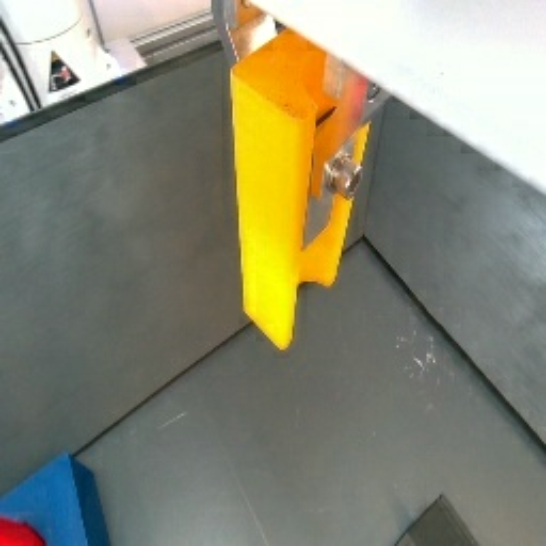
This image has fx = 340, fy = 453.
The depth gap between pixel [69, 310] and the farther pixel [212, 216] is 5 centimeters.
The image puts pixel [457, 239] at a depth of 37 centimeters.
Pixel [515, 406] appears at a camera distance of 32 centimeters.
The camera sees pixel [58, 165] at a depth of 28 centimeters.
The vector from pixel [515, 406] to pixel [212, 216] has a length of 33 centimeters.
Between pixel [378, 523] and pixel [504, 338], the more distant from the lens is pixel [504, 338].
